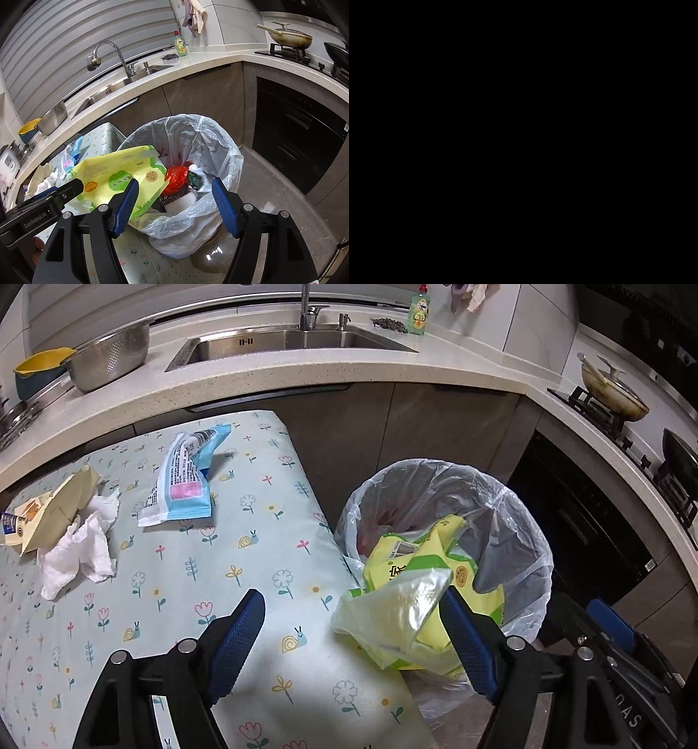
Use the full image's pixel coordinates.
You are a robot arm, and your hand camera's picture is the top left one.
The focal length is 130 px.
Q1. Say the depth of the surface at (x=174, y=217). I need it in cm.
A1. About 17.1cm from the camera.

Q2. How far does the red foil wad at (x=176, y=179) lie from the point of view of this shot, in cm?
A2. Maybe 40.6cm.

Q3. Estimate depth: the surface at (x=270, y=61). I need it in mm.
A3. About 419mm from the camera.

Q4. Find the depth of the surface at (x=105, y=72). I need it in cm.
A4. 84.0cm.

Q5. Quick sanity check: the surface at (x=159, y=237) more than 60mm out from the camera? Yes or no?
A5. yes

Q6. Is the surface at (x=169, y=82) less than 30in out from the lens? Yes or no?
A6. yes

